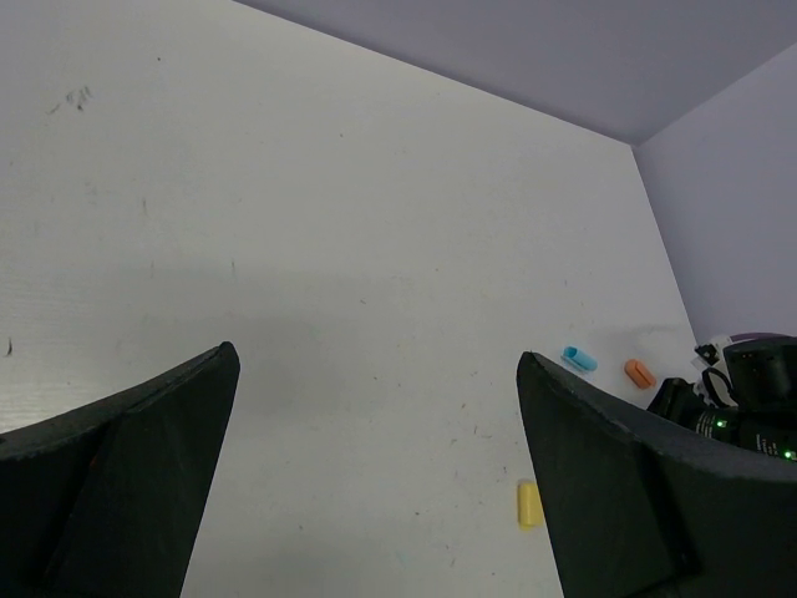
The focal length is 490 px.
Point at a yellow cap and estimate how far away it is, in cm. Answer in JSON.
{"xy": [529, 505], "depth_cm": 49.0}
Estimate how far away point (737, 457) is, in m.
0.08
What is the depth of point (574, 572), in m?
0.10
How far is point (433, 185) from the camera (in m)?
0.59
